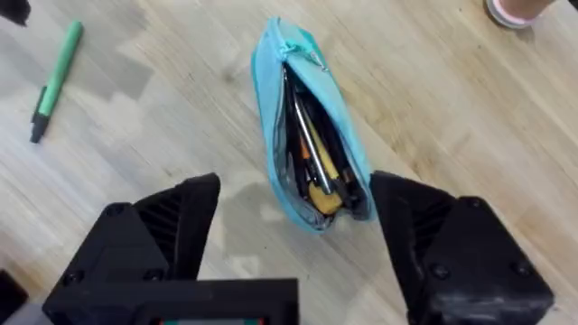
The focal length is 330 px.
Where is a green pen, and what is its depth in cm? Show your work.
Pixel: (56, 79)
Edge pixels: (31, 141), (78, 21)
Size in the image = √((78 - 31)² + (141 - 21)²) = 129 px
Actual size ≈ 14.3 cm
Depth = focal length × actual size / size in the image = 330 × 14.3 / 129 = 36.6 cm
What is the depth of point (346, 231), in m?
0.397
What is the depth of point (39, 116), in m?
0.361
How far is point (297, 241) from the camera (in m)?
0.391
